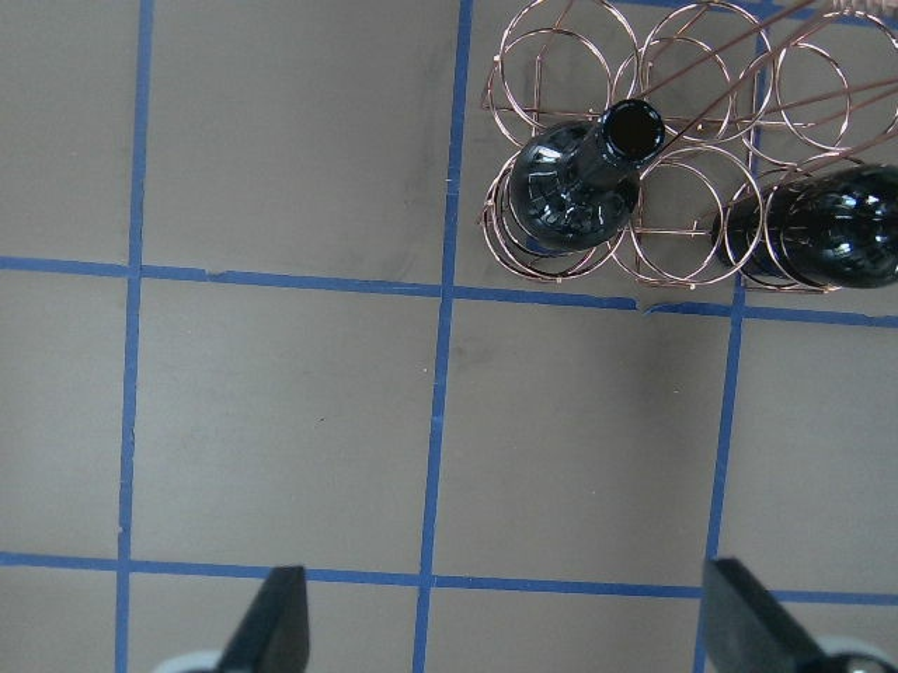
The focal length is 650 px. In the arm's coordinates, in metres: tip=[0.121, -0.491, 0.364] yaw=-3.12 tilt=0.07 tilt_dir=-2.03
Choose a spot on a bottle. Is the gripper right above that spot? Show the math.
Bottle: pixel (575, 174)
Going straight down, the gripper lands at: (453, 396)
Error right in the picture ≈ 0.056 m
Error up in the picture ≈ 0.134 m
Picture right, in the arm's axes = (cos(yaw), sin(yaw)) = (cos(-3.12), sin(-3.12)) = (-1.000, -0.022)
Picture up, in the arm's axes = (-sin(yaw), cos(yaw)) = (0.022, -1.000)
Move = error right × picture right + error up × picture up = 0.056 × (-1.000, -0.022) + 0.134 × (0.022, -1.000) = (-0.053, -0.135) m
Target = tip + move = (0.121, -0.491) + (-0.053, -0.135) = (0.068, -0.626) m
Length of the move = √((-0.053)² + (-0.135)²) = 0.145 m
Lined up (within 0.02 m)? 0.145 ≥ 0.02, so no
